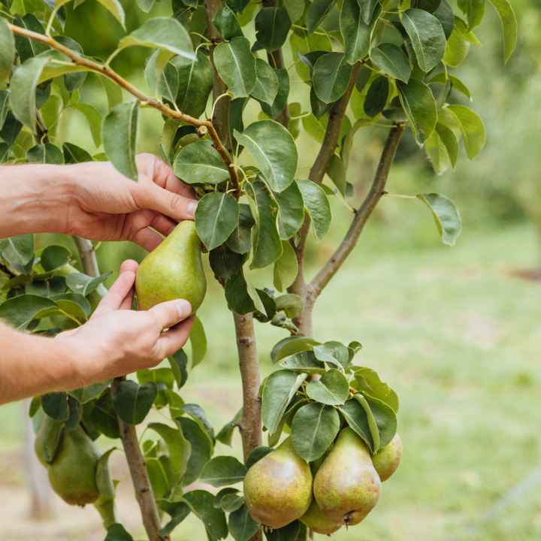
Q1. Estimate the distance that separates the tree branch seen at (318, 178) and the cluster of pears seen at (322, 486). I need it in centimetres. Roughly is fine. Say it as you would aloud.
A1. Thirty-five centimetres

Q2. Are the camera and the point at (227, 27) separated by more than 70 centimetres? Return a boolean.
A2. True

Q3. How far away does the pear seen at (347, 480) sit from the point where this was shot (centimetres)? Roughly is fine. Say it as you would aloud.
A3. One hundred thirty-three centimetres

